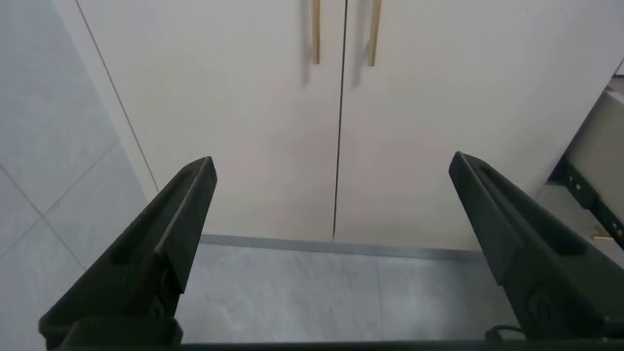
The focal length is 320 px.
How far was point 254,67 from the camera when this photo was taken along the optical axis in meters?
0.506

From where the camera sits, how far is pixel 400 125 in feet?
1.810

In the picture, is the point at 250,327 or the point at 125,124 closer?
the point at 125,124

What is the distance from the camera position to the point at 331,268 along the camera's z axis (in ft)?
2.743

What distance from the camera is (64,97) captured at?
19.50 inches

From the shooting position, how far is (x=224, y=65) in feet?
1.667

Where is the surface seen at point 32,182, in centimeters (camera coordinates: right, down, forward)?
(-40.8, 0.0, 45.3)

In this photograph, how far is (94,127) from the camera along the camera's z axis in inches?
21.91

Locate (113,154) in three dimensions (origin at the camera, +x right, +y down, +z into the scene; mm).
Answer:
(-384, -54, 606)

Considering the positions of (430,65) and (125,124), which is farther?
(125,124)

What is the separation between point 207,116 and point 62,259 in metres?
0.338

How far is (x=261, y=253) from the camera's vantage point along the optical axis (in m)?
0.873

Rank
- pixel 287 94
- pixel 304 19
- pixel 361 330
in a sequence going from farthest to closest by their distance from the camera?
pixel 361 330 → pixel 287 94 → pixel 304 19

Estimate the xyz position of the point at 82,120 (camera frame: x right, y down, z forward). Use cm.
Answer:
(-39.2, -10.7, 53.1)

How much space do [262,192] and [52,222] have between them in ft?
1.194

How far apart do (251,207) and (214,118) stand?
226 mm

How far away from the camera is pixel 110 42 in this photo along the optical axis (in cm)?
49.9

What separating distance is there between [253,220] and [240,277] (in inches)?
7.25

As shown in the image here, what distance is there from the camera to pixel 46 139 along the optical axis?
0.470 m

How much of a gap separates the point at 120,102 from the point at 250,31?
28.6 cm

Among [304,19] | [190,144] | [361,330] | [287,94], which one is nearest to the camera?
[304,19]

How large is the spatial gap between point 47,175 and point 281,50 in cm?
41.0

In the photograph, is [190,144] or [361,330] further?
[361,330]
